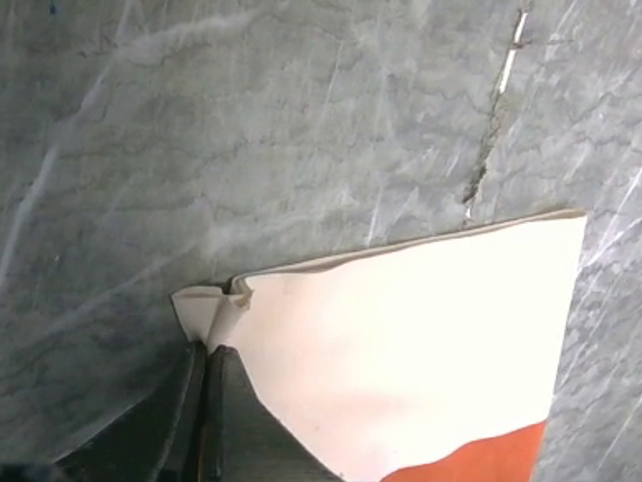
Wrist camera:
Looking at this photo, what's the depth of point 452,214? Point 452,214 sits about 19.1 cm away.
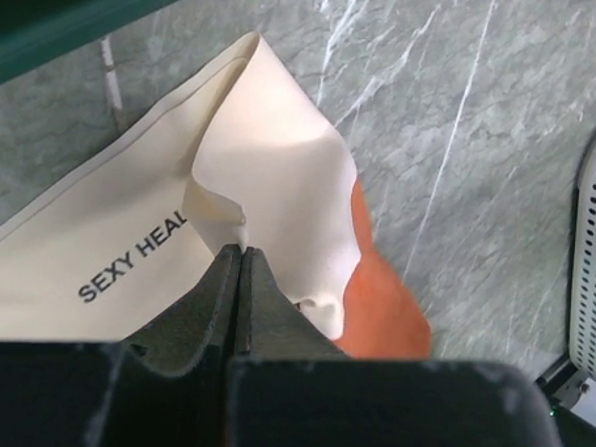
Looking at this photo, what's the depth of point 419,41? Point 419,41 sits about 24.3 cm away.
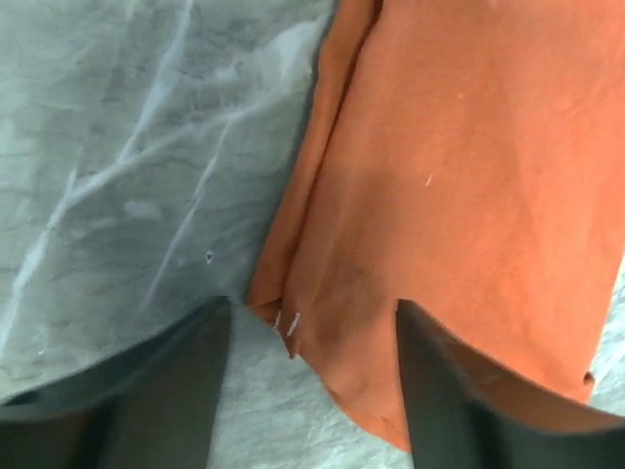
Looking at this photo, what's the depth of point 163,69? Point 163,69 sits about 12.1 cm away.
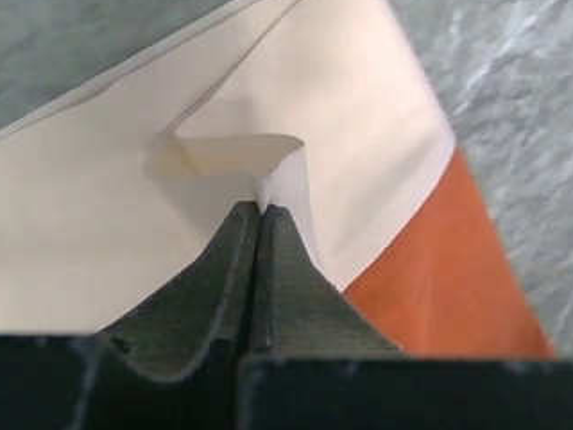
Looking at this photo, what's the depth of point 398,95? Point 398,95 sits about 22.9 cm away.
